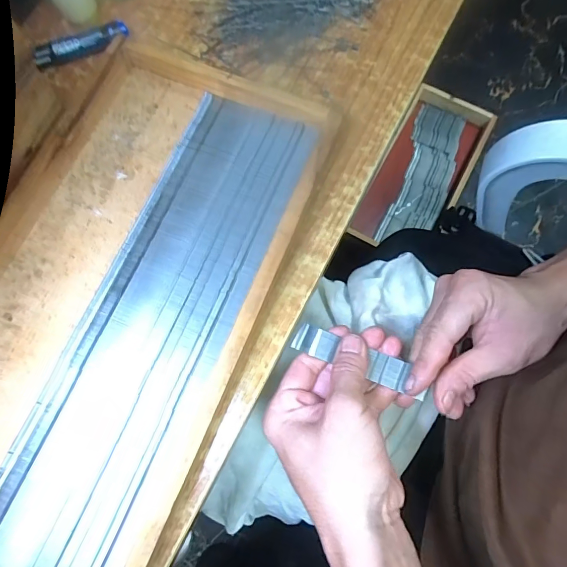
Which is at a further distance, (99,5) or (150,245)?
(99,5)

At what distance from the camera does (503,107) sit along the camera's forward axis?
1.222 meters

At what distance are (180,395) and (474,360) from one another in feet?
0.675

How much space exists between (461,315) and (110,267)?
0.253 m

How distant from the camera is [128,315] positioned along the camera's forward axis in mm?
276

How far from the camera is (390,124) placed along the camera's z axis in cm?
32.2

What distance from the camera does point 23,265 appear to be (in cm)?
28.5

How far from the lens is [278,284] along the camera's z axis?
286 millimetres

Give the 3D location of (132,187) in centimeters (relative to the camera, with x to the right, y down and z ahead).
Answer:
(-11.9, -7.6, 30.4)

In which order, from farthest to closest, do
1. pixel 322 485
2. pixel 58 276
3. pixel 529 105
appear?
pixel 529 105, pixel 58 276, pixel 322 485

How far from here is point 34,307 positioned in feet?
0.911

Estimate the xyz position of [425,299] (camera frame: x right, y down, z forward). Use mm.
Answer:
(140, 16, 381)

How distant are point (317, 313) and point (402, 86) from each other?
0.210 metres

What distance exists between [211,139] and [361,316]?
7.85 inches

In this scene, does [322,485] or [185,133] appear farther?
[185,133]

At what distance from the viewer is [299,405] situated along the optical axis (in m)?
0.261

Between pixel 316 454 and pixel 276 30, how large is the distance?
1.136ft

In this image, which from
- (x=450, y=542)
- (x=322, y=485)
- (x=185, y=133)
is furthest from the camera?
(x=450, y=542)

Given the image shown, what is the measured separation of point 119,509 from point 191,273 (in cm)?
16.0

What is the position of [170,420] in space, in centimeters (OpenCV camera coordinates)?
(-7.5, 9.1, 25.5)

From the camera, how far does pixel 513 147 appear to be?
0.444m

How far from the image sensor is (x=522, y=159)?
439 mm

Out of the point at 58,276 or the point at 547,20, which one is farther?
the point at 547,20
